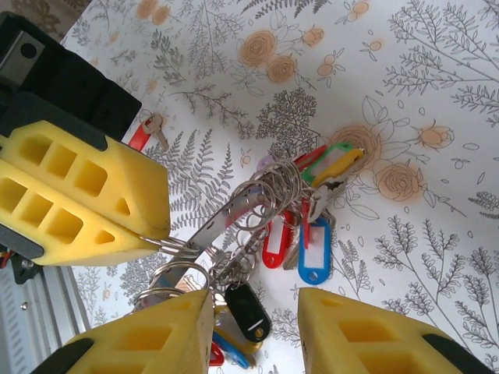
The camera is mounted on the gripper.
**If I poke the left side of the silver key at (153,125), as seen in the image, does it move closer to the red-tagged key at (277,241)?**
yes

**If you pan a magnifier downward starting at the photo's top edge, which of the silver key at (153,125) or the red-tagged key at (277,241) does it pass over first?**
the silver key

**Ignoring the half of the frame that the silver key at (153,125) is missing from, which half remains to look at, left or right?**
left

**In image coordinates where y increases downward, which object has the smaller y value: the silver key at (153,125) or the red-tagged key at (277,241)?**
the silver key

